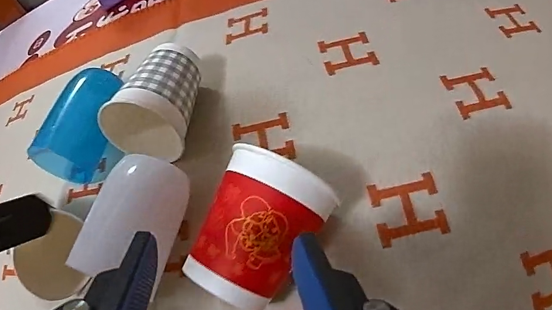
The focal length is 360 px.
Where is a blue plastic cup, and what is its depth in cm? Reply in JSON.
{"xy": [68, 147], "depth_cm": 28.0}
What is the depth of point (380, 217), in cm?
20.4
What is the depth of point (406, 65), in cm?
25.5
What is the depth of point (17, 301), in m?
0.273
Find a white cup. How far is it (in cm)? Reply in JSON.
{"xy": [146, 192], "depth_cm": 22.2}
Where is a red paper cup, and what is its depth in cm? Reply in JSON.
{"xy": [267, 199], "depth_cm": 17.3}
